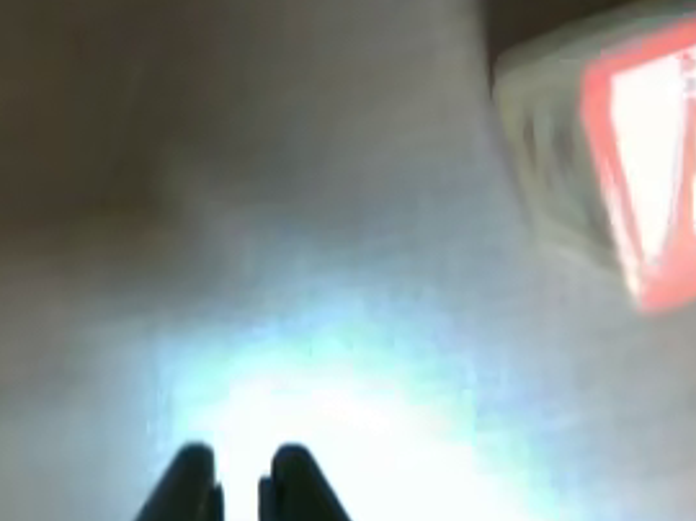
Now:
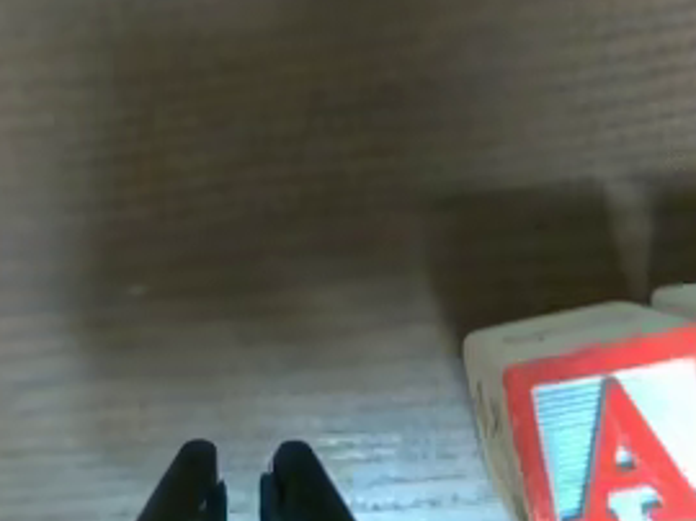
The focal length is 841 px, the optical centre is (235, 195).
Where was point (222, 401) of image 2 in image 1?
[242, 189]
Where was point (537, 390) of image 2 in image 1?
[618, 106]
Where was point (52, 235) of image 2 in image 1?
[16, 30]
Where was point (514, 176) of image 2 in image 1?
out of view
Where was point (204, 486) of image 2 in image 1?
on the gripper
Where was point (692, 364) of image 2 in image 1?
out of view
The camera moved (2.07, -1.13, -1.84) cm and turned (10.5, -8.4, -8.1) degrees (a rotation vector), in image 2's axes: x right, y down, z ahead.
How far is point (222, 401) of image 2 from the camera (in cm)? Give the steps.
Same point in image 1: (242, 189)
Lens distortion: small
With the camera's turn undone = (242, 189) rotated by (-10.5, 8.4, 8.1) degrees = (357, 355)
Disparity in x = 357 − 222 = 135 px
Pixels from centre = 357 − 235 = 122 px
Depth = (focal length × move right − pixels from centre × move ahead) ÷ disparity = (841 × 2.07 − 122 × (-1.84)) ÷ 135 = (1740.87 − (-224.48)) ÷ 135 = 1965.35 ÷ 135 = 14.6 cm
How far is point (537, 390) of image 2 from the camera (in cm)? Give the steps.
Same point in image 1: (618, 106)
Lens distortion: small
With the camera's turn undone = (618, 106) rotated by (-10.5, 8.4, 8.1) degrees = (779, 328)
Disparity in x = 779 − 537 = 242 px
Pixels from centre = 779 − 235 = 544 px
Depth = (focal length × move right − pixels from centre × move ahead) ÷ disparity = (841 × 2.07 − 544 × (-1.84)) ÷ 242 = (1740.87 − (-1000.96)) ÷ 242 = 2741.83 ÷ 242 = 11.3 cm
